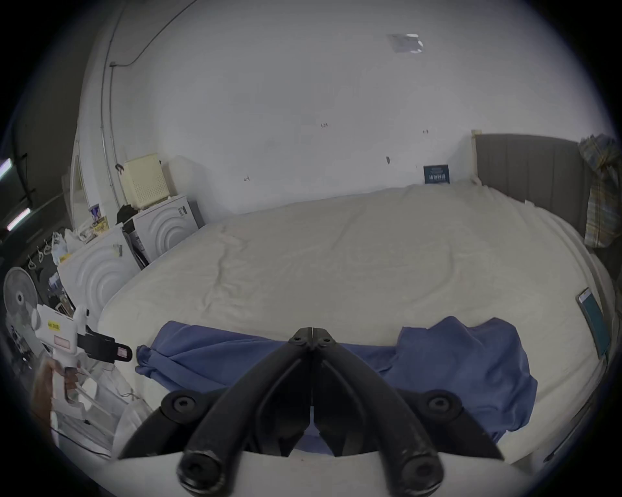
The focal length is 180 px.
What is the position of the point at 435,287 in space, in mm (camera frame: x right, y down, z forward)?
(225, 69, 280)

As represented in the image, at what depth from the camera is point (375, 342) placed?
232mm

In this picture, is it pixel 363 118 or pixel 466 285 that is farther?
pixel 363 118

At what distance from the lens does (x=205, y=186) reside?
1.37m

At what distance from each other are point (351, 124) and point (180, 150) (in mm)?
1478

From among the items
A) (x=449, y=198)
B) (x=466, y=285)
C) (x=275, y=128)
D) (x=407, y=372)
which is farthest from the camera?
(x=275, y=128)

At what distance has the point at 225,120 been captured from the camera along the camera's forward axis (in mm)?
1046

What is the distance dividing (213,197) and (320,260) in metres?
1.36

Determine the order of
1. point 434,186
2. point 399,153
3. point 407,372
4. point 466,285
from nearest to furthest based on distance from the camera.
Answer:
point 407,372, point 466,285, point 434,186, point 399,153

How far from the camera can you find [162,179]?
125.8 cm

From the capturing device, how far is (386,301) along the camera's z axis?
0.961 ft

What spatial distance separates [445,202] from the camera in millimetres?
594

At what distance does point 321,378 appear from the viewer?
7.5 cm

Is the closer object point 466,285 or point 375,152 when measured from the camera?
point 466,285

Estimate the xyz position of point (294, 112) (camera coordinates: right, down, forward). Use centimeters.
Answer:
(-10.4, -85.6, 94.6)

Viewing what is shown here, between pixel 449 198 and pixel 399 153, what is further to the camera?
pixel 399 153

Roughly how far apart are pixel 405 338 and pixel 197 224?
6.204 feet

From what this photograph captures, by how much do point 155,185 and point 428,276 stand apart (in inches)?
76.15

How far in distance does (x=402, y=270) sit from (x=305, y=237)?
13.27 inches

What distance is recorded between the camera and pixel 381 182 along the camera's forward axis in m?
1.04

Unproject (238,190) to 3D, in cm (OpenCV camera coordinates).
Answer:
(-55.8, -45.1, 131.3)

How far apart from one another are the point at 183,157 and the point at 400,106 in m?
1.75

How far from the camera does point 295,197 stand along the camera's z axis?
1230 mm
